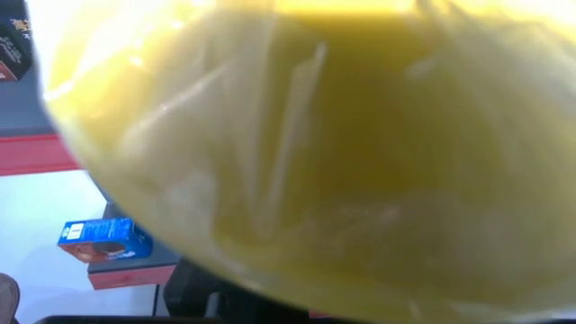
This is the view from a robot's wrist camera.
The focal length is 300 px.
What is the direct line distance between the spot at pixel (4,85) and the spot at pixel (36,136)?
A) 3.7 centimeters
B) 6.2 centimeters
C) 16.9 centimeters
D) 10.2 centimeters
D
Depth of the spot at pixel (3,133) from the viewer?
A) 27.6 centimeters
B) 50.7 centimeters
A
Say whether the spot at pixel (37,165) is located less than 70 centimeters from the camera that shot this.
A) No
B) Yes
B
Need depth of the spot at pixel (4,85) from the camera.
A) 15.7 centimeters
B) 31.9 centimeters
B
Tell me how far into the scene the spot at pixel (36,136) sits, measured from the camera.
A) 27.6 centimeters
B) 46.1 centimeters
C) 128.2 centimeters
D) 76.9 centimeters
A
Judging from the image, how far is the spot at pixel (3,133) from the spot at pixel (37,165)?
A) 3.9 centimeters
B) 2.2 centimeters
A
